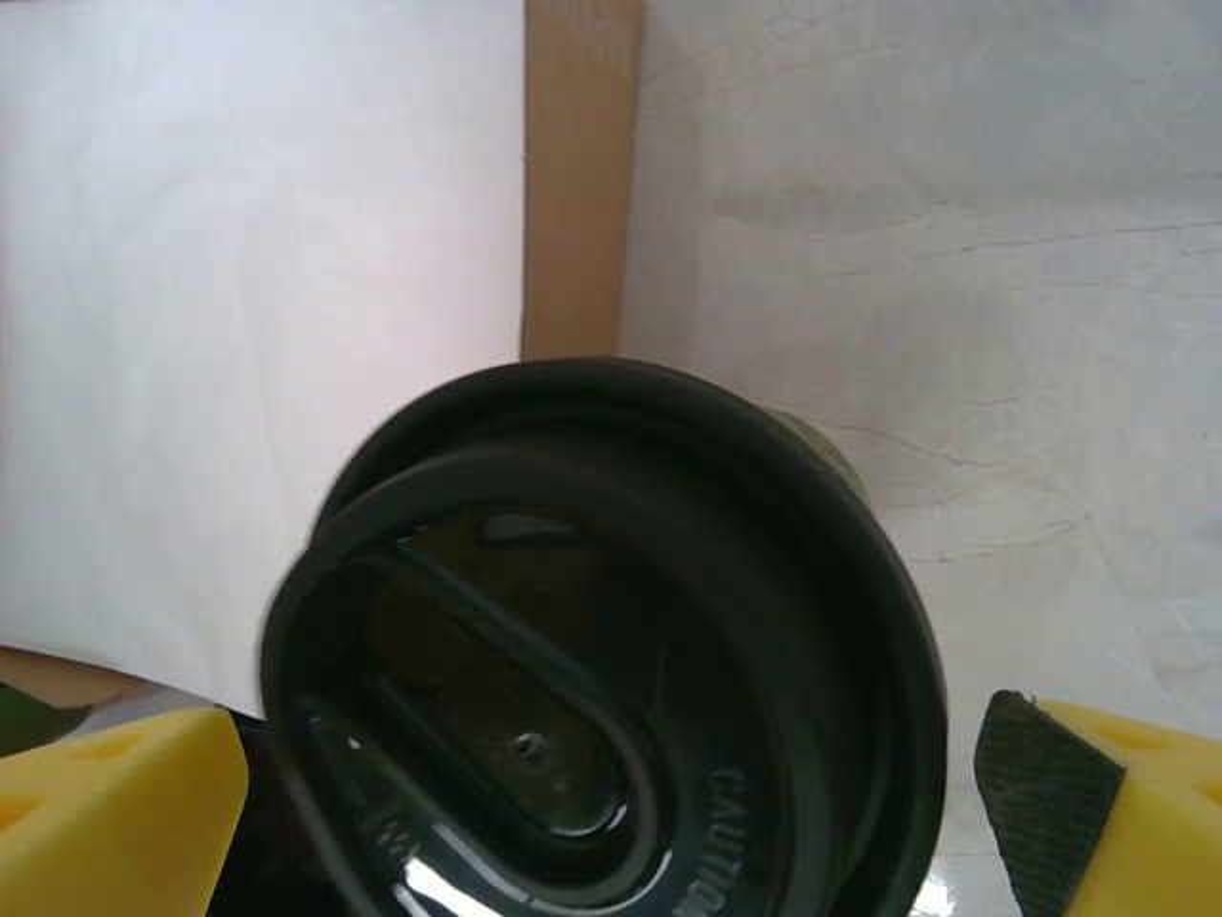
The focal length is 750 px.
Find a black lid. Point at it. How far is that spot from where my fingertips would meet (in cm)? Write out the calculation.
Where the fingertips would meet: pixel (614, 744), depth ≈ 9.3 cm
Black lid: pixel (600, 660), depth ≈ 7.8 cm
Forward = object depth − fingertip depth = 7.8 − 9.3 = -1.5 cm
Right of the fingertips ≈ -0.2 cm
Down from the fingertips ≈ -1.4 cm
Total distance = √(forward² + right² + down²) = √((-1.5)² + (-0.2)² + (-1.4)²) = 2.1 cm
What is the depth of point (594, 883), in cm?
8.3
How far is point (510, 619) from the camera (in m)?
0.081
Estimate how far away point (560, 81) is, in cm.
15.6
